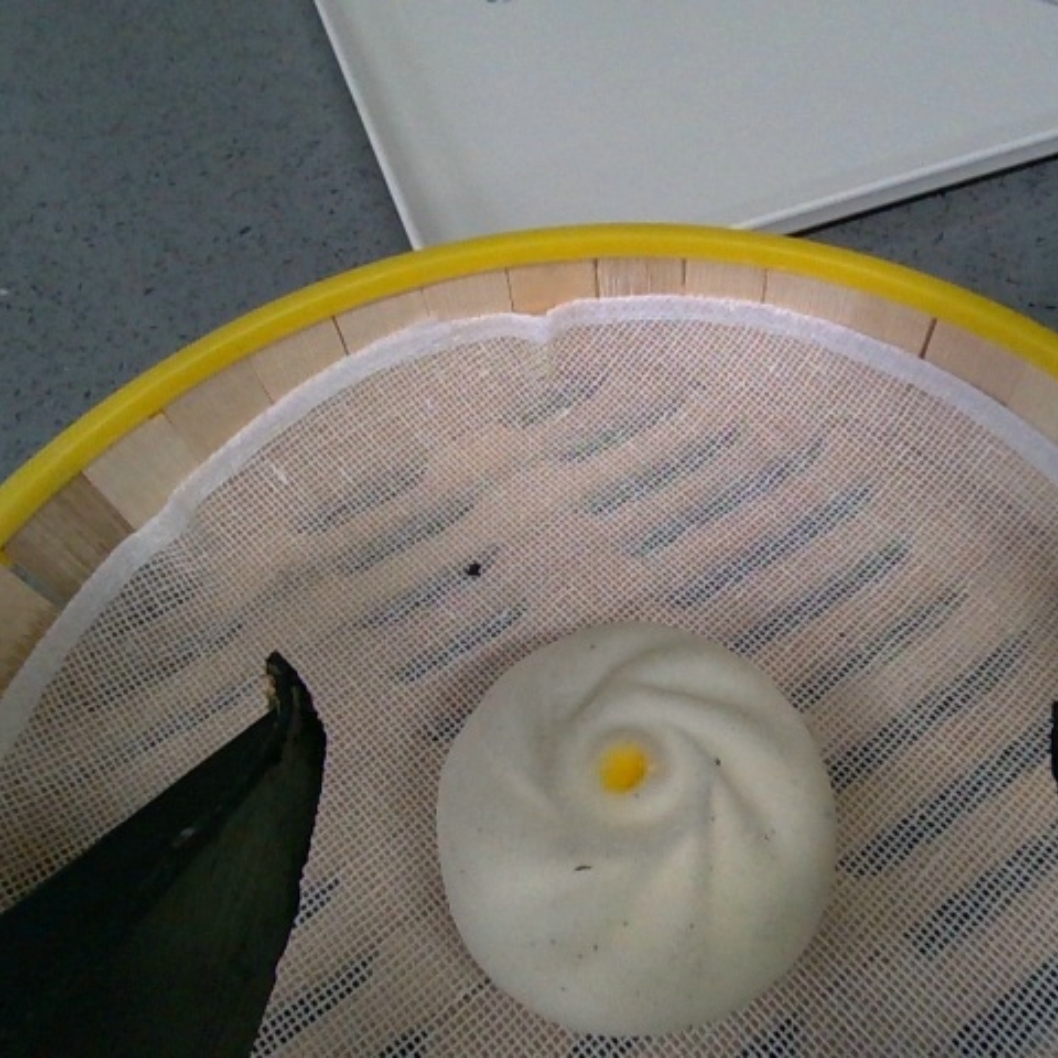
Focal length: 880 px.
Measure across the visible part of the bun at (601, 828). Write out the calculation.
Physical size ~ 5.5 cm
Opposite edges: (437, 828), (836, 828)
Size in pixels = 836 - 437 = 399 px
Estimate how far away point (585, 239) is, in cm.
16.7
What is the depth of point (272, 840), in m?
0.085
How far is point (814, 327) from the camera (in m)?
0.169
